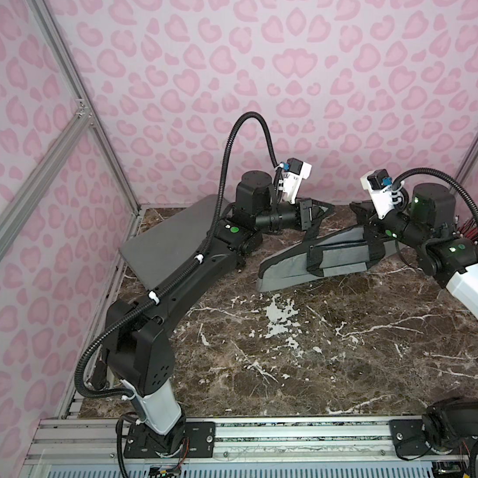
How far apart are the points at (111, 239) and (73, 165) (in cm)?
30.0
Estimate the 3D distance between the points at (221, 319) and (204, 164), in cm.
53.4
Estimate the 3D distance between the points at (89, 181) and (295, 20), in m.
0.744
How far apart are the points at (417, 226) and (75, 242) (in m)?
0.900
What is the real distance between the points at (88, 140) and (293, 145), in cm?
63.2
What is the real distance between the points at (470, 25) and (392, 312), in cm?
77.9
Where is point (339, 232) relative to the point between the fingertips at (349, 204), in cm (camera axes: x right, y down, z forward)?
-2.1, 6.5, 1.6
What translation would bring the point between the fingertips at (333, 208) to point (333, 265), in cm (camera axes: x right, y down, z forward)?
1.0, 13.3, 6.5
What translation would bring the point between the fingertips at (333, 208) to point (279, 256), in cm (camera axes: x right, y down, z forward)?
-11.9, 10.6, 1.9
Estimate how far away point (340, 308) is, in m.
0.964
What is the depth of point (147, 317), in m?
0.462
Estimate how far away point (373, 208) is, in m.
0.651
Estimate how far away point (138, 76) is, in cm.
91.2
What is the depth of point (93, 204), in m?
1.027
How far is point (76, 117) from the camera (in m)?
0.913
